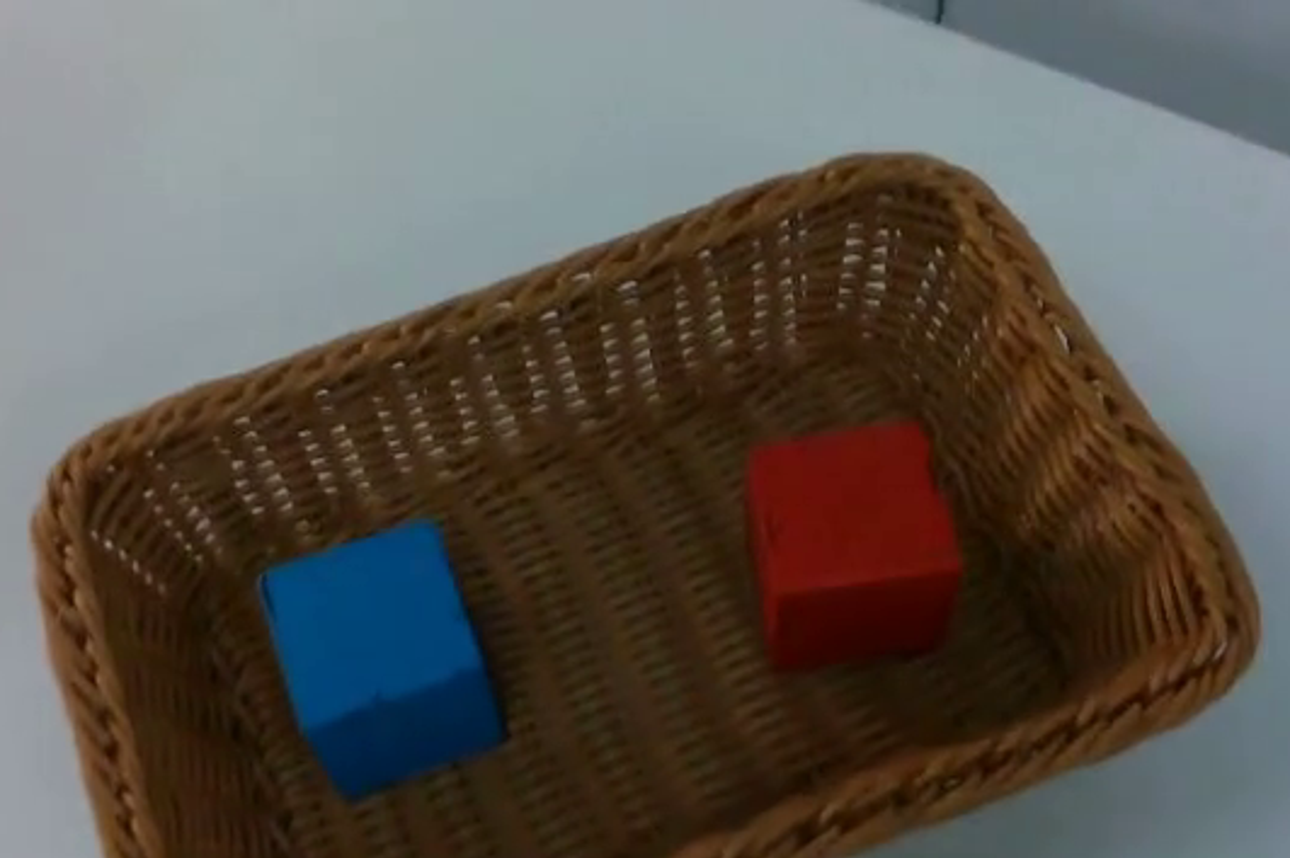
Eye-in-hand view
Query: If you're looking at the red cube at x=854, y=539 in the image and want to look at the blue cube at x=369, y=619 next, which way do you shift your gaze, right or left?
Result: Left
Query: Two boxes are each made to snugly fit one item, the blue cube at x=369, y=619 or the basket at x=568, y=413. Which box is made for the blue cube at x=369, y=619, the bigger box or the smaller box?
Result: The smaller box
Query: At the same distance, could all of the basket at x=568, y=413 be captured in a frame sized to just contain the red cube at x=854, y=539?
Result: No
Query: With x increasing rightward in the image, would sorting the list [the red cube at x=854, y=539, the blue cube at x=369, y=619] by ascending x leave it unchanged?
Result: No
